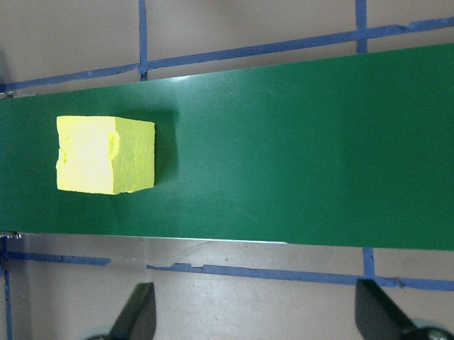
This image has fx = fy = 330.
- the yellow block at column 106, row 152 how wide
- 7.9 centimetres
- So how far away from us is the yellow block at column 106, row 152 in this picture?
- 26.0 centimetres
